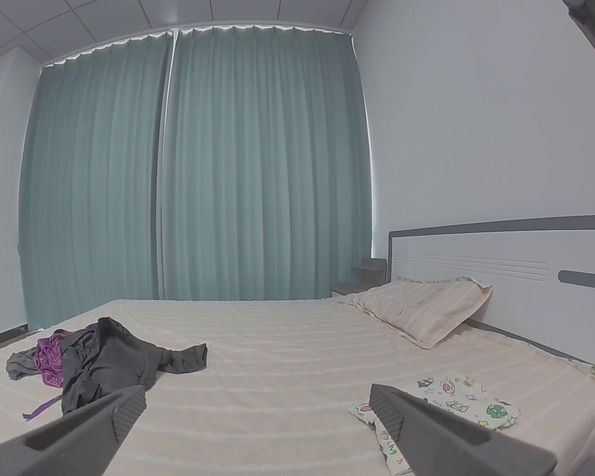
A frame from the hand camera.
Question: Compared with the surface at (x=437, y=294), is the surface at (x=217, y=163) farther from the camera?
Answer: Yes

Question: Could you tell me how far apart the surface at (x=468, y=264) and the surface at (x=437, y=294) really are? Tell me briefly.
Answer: The Euclidean distance from the surface at (x=468, y=264) to the surface at (x=437, y=294) measures 23 centimeters.

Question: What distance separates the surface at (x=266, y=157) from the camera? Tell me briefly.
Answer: The surface at (x=266, y=157) lies at roughly 187 centimeters from the camera.

